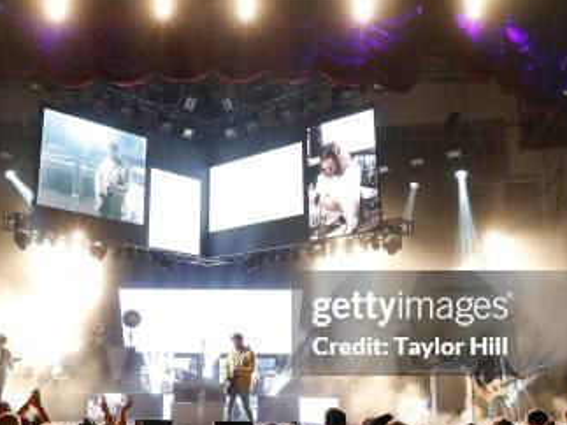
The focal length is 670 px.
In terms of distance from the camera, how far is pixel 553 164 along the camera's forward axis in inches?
511

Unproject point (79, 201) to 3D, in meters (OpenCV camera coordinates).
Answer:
(-3.64, -0.20, 11.58)

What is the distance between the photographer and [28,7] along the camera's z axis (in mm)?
7321

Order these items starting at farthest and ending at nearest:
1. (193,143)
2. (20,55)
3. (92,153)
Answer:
(193,143)
(92,153)
(20,55)

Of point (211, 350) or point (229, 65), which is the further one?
point (211, 350)

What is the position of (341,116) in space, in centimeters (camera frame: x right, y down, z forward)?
(101, -172, 1217)

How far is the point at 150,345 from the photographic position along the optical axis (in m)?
13.0

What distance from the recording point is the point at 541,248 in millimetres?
12785

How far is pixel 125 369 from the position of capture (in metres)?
13.0

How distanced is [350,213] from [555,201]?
388 centimetres

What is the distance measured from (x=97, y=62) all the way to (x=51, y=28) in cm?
64

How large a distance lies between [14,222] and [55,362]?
10.3 feet

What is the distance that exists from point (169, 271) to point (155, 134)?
297 cm

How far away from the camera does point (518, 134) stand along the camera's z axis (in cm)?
1330

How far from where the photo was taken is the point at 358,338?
44.4 ft

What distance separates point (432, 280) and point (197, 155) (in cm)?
557

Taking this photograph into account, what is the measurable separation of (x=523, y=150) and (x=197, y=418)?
7.79 meters

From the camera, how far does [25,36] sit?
7402 millimetres

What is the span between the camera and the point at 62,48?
752 centimetres

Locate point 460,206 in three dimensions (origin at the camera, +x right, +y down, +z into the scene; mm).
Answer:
(3359, -124, 13412)

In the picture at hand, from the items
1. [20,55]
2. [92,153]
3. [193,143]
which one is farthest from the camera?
[193,143]

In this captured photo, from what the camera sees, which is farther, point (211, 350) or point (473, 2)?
point (211, 350)

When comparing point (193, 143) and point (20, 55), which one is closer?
point (20, 55)
